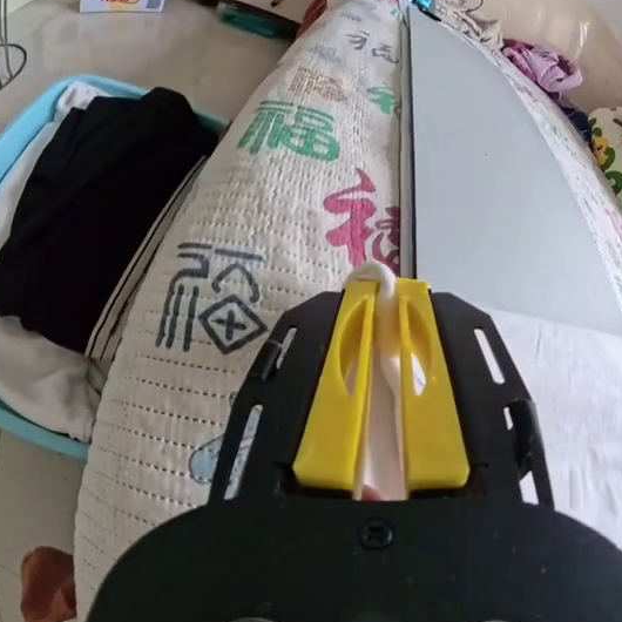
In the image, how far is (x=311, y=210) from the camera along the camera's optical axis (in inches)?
9.33

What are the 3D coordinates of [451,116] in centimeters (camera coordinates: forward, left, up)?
(40.7, -20.1, 29.3)

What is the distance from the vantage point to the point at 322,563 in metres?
0.046

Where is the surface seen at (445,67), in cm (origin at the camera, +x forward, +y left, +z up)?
(54.0, -26.6, 52.3)

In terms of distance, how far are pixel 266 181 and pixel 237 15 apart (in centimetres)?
151.4

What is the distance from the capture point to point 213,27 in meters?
1.116

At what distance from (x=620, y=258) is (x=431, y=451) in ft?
2.790

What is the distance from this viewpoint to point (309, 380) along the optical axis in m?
0.085

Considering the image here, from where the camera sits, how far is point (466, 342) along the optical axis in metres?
0.086

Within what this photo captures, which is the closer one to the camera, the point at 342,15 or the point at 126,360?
the point at 126,360

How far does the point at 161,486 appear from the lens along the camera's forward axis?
141mm

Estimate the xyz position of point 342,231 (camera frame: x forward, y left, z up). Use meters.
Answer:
(0.241, -0.022, 0.059)

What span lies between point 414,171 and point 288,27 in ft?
4.626

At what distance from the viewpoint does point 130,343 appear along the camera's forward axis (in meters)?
0.181

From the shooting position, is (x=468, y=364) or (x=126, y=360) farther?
(x=126, y=360)

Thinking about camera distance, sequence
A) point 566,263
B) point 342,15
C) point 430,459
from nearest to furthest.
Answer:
point 430,459
point 566,263
point 342,15

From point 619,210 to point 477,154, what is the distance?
99.1 cm

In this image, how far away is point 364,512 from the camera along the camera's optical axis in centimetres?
5.3

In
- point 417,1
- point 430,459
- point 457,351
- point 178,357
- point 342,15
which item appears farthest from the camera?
point 417,1

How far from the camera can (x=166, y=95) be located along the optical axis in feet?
1.393

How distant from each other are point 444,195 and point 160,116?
412mm

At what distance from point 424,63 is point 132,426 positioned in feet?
2.277

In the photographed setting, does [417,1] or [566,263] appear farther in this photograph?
[417,1]
